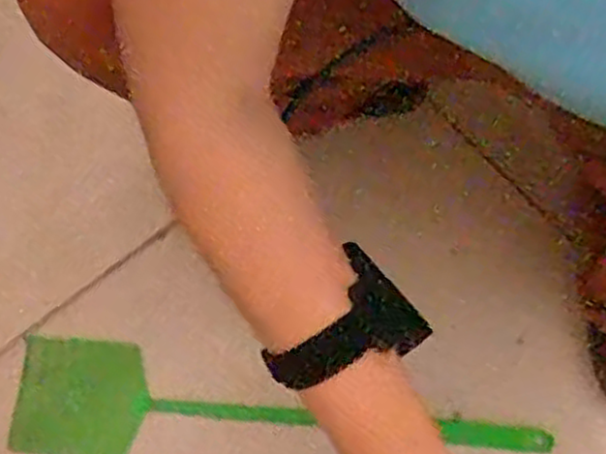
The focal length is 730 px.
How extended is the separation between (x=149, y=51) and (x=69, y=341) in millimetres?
435

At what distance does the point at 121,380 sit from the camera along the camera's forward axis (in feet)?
2.21

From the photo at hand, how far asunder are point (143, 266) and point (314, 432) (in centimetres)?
23.1

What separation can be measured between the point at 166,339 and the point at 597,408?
39.0cm

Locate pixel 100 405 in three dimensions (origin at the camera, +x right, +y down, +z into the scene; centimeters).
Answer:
(-19.0, 16.6, 65.9)

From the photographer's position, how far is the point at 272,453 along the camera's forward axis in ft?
2.23

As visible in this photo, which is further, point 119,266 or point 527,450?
point 119,266

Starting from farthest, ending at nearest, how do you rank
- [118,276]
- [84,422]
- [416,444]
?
[118,276] > [84,422] > [416,444]

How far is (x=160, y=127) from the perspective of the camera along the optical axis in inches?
13.68

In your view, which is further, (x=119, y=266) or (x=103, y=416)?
(x=119, y=266)

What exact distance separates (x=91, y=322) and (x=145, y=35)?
43.1cm

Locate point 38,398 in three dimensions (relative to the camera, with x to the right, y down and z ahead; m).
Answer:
(-0.250, 0.161, 0.659)

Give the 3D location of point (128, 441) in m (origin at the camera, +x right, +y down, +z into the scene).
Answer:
(-0.161, 0.198, 0.650)

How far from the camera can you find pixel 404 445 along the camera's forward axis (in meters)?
0.37

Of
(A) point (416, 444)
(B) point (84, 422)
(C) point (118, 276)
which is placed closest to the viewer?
(A) point (416, 444)

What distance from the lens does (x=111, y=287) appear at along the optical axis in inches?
28.02

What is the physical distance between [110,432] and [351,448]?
0.35 meters

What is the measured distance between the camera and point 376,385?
385 millimetres

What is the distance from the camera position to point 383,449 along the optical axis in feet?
1.22

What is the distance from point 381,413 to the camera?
0.38 meters

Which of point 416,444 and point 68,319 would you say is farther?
point 68,319

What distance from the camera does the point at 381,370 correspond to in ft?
1.27

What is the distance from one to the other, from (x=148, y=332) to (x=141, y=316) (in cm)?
1.9
